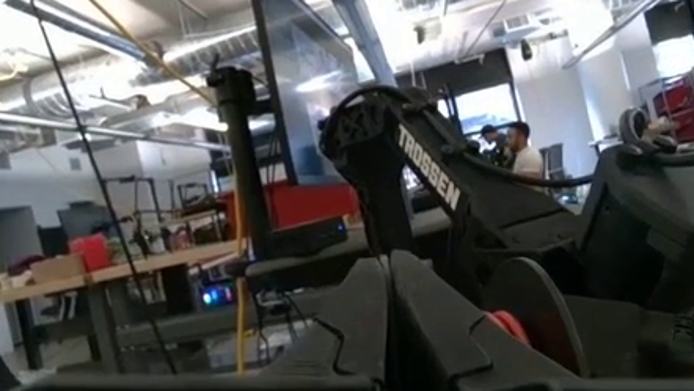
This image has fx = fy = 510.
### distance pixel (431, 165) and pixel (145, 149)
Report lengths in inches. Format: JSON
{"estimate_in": 215.1}

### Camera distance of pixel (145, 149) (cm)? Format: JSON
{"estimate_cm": 536.0}

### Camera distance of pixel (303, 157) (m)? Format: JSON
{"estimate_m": 0.937}

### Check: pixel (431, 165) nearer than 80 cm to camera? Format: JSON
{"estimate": true}

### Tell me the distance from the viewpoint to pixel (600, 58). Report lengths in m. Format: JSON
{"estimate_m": 5.551}

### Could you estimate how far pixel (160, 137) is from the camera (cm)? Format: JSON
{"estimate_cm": 538.2}

